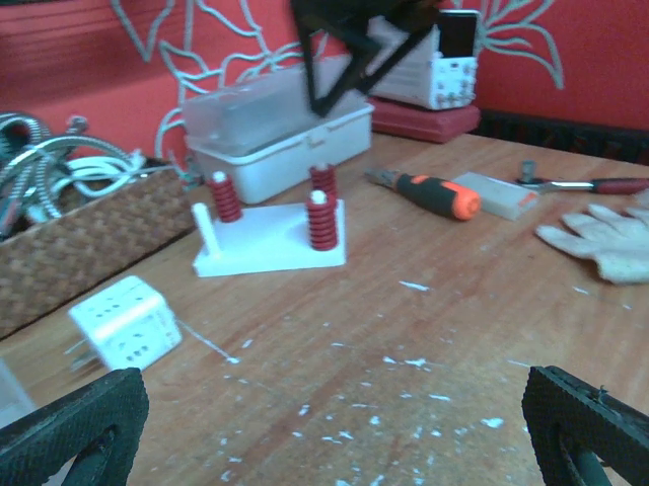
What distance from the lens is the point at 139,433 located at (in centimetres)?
9.4

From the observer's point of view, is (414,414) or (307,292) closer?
(414,414)

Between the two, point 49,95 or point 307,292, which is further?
point 49,95

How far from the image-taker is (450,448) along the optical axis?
0.786 feet

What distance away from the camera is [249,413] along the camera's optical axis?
0.907ft

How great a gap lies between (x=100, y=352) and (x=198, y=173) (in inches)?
15.74

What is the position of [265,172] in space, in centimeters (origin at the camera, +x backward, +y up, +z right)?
(-52.8, 10.0, -8.8)

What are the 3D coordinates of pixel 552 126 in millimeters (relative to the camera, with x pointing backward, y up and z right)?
(-631, 197, 356)

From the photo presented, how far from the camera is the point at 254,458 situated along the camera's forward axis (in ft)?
0.82

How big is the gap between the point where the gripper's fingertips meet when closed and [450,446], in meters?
0.18

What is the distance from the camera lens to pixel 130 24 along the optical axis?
0.54m

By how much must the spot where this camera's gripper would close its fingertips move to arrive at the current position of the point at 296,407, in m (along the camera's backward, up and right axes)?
(-0.181, -0.078, -0.025)

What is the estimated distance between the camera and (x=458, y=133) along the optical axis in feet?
2.19

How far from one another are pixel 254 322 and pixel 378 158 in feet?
1.24

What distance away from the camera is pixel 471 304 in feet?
1.11

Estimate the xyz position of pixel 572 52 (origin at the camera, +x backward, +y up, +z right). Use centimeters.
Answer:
(-59.2, 29.7, 36.5)

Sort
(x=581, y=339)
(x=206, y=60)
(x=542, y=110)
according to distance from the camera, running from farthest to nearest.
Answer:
(x=542, y=110) > (x=206, y=60) > (x=581, y=339)

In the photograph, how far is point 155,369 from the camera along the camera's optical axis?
1.055 feet

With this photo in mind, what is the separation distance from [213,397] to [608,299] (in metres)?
0.33

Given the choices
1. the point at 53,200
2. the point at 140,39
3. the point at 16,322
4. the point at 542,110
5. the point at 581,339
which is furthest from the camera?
the point at 542,110

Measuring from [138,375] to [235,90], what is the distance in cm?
51.9

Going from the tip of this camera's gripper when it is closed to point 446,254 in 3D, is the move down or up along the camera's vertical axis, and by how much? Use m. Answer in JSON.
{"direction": "up", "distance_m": 0.027}

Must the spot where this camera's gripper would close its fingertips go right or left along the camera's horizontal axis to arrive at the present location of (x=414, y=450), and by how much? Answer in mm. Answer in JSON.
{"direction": "right", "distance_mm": 50}

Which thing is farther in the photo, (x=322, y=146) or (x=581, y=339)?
(x=322, y=146)

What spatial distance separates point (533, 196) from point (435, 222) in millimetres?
113

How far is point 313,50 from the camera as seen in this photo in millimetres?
262

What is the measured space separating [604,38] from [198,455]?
710 mm
